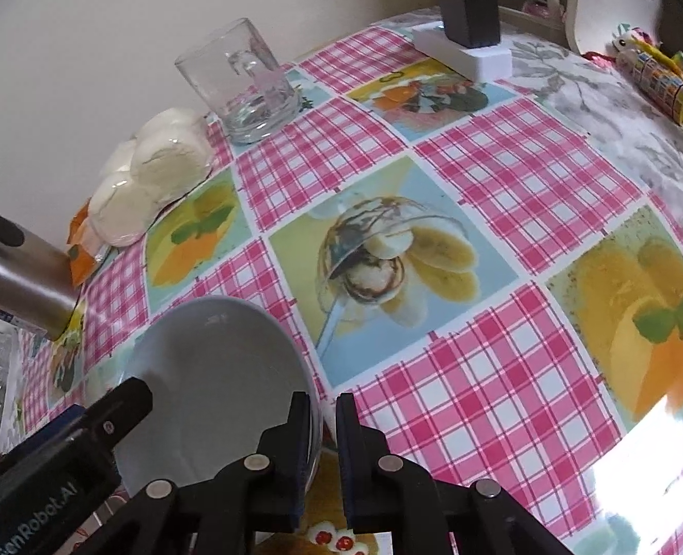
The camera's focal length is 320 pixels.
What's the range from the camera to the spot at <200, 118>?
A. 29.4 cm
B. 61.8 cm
A.
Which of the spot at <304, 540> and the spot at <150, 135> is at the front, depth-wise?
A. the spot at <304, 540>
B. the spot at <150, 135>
A.
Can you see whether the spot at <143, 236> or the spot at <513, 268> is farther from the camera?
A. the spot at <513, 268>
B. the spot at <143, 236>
B.
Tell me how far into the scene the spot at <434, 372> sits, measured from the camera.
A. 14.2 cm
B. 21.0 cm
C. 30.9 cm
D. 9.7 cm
A.
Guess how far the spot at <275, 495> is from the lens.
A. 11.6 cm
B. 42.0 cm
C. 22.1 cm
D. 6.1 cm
D.
